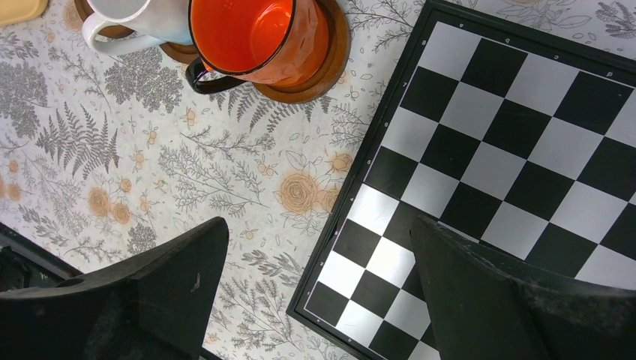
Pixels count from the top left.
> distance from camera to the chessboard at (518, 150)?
About 0.246 metres.
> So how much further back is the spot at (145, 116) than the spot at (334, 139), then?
About 0.071 metres.
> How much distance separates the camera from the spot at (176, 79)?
About 0.365 metres.
